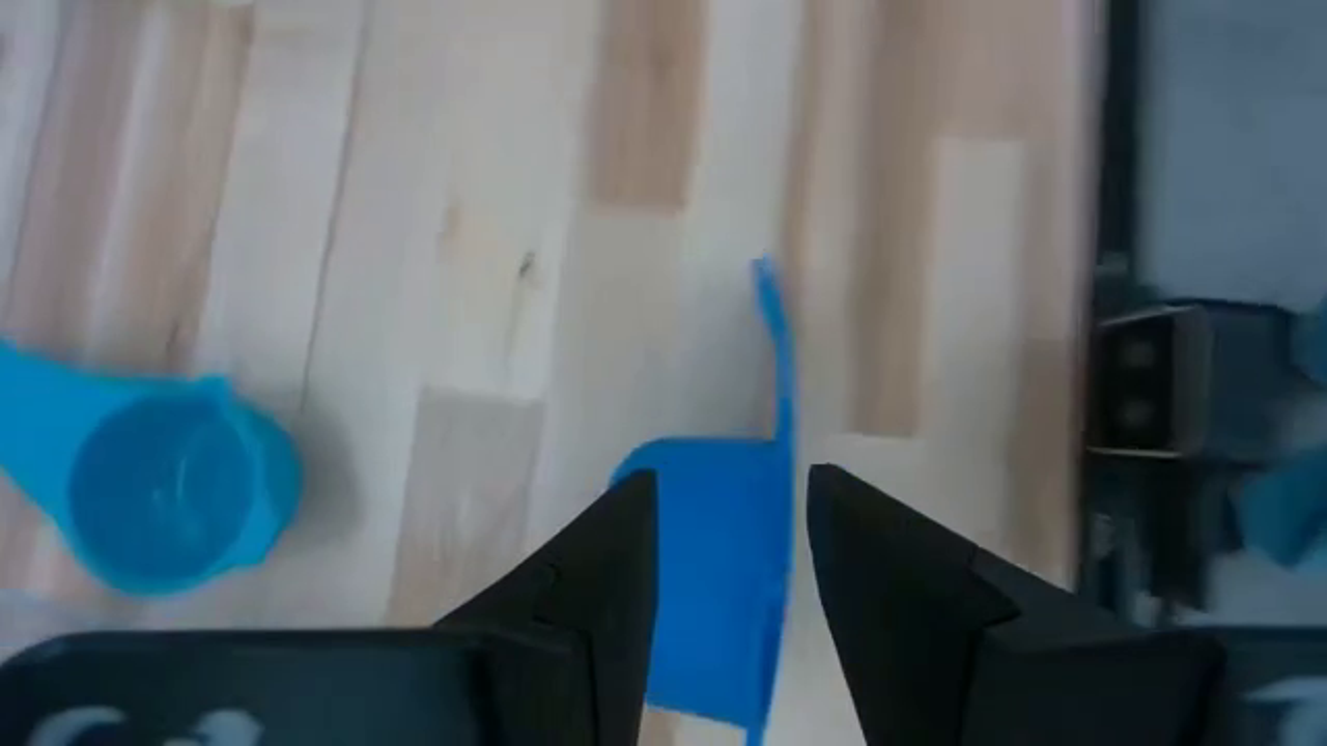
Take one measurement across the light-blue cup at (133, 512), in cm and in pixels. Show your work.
Actual size ≈ 6.7 cm
Edge pixels: (120, 589), (157, 379)
Apparent size = √((157 − 120)² + (589 − 379)²) = 213 px
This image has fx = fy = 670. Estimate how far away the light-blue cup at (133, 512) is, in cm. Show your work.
Distance from the camera = focal length × actual size ÷ apparent size = 670 × 6.7 ÷ 213 = 21.1 cm
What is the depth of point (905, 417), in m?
0.235
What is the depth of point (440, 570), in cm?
23.8
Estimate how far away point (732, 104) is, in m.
0.250
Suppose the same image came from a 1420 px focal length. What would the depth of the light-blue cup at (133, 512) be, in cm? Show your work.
Distance from the camera = focal length × actual size ÷ apparent size = 1420 × 6.7 ÷ 213 = 44.7 cm
